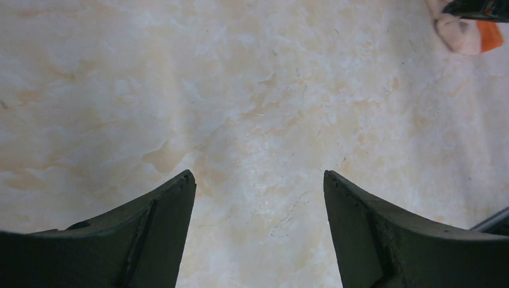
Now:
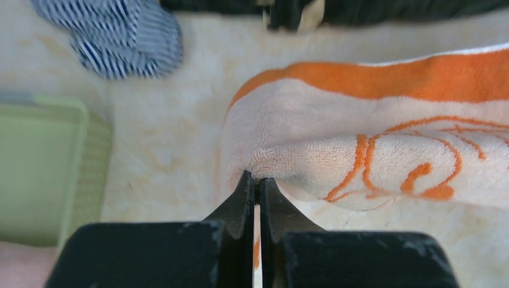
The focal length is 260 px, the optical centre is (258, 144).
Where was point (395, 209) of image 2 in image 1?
[360, 116]
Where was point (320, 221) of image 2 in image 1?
[292, 136]
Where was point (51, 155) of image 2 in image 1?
out of view
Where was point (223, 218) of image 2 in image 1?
on the gripper
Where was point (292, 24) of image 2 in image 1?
out of view
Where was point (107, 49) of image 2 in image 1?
out of view
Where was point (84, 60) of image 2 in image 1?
out of view
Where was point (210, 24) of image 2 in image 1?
out of view
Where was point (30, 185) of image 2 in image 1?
out of view
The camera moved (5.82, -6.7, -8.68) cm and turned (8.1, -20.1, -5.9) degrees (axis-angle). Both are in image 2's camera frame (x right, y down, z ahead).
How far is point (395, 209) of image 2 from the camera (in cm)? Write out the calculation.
Same point in image 1: (360, 116)
Lens distortion: small
With the camera's turn undone = (360, 116) rotated by (-8.1, 20.1, 5.9) degrees = (489, 170)
Disparity in x = 489 − 395 = 94 px
Pixels from centre = 489 − 258 = 231 px
Depth = (focal length × move right − pixels from centre × move ahead) ÷ disparity = (260 × 5.82 − 231 × (-8.68)) ÷ 94 = (1513.2 − (-2005.08)) ÷ 94 = 3518.28 ÷ 94 = 37.4 cm
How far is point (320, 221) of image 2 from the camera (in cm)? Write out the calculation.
Same point in image 1: (292, 136)
Lens distortion: small
With the camera's turn undone = (292, 136) rotated by (-8.1, 20.1, 5.9) degrees = (393, 184)
Disparity in x = 393 − 320 = 73 px
Pixels from centre = 393 − 258 = 135 px
Depth = (focal length × move right − pixels from centre × move ahead) ÷ disparity = (260 × 5.82 − 135 × (-8.68)) ÷ 73 = (1513.2 − (-1171.8)) ÷ 73 = 2685 ÷ 73 = 36.8 cm
